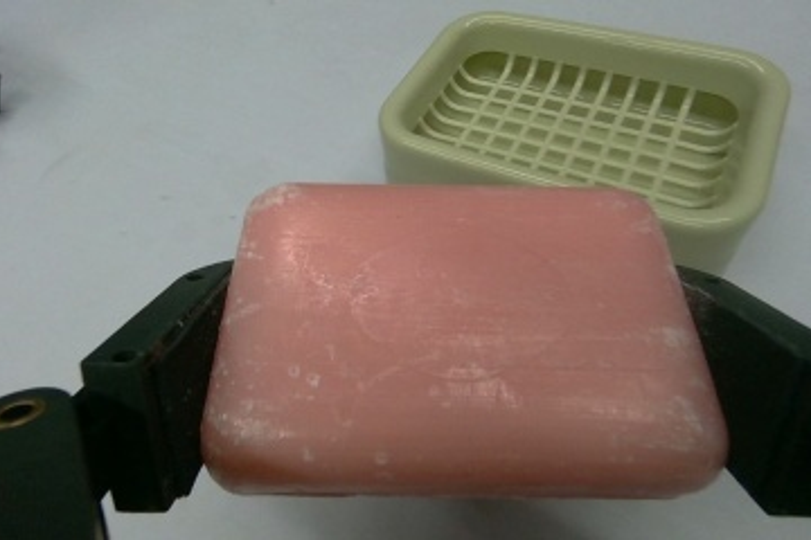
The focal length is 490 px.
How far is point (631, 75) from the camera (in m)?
0.181
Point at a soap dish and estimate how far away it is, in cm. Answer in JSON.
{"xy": [593, 111], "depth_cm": 18.0}
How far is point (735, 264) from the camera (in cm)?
15.8
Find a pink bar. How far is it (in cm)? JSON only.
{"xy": [456, 343], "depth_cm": 7.0}
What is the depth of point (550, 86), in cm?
19.2
